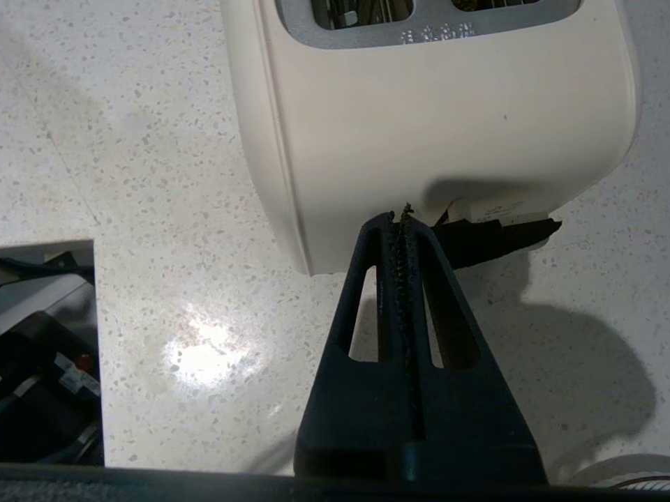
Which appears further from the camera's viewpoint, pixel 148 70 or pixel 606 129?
pixel 148 70

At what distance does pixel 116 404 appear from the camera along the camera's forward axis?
274 mm

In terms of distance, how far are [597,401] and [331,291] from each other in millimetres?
189

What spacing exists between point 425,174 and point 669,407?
28.2 cm

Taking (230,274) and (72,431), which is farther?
(72,431)

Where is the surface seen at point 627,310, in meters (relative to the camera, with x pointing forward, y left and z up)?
(0.292, -0.197, -0.040)

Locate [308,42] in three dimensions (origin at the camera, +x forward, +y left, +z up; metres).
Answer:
(0.128, 0.008, 0.059)

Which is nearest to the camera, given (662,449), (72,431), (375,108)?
(375,108)

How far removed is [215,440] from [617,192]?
0.312 m

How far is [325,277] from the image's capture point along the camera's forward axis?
286 millimetres

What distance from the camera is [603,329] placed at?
29.0cm

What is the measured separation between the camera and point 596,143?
5.14 inches

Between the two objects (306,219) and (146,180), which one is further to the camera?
(146,180)

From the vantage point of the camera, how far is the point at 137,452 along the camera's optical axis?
272mm

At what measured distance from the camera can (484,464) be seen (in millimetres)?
66

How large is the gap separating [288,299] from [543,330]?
0.168m

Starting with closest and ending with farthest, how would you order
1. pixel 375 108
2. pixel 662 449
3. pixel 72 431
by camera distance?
pixel 375 108 < pixel 662 449 < pixel 72 431

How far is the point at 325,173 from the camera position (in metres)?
0.128

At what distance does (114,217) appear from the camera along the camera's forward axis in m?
0.286

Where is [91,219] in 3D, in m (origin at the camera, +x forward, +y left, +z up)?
(0.286, 0.153, 0.020)

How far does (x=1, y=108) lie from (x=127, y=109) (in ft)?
0.256

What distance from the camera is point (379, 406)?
76 millimetres

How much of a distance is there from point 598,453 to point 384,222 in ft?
0.870
